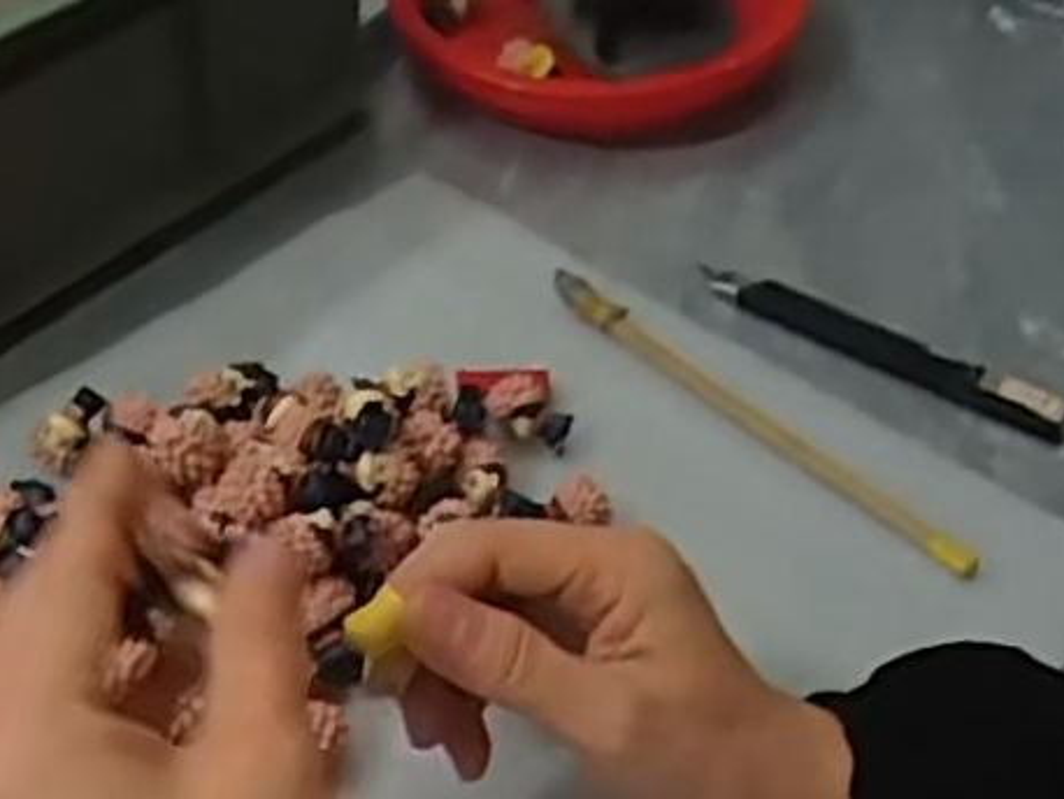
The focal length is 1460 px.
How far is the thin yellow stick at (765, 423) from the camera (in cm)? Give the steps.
Opposite edges: (554, 278), (976, 573)
True span ≈ 17.7 cm
Span in pixels = √((976 − 554)² + (573 − 278)²) = 515 px
Depth = focal length × true span ÷ span in pixels = 1460 × 17.7 ÷ 515 = 50.2 cm
